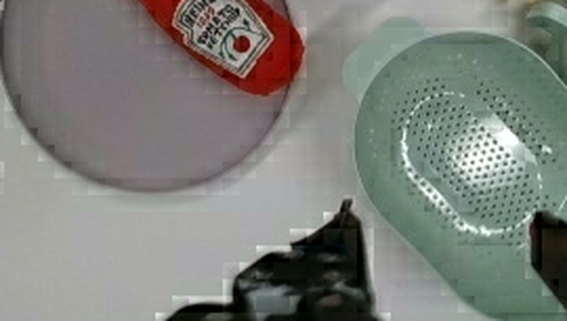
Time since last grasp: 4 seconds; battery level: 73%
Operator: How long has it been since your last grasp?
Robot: 4 seconds
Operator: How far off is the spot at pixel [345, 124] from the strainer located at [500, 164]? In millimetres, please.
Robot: 140 millimetres
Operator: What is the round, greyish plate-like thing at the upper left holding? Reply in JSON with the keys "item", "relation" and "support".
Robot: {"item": "red ketchup bottle", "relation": "on", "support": "plate"}
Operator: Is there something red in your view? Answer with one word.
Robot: Yes
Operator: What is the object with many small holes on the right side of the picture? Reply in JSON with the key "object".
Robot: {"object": "strainer"}
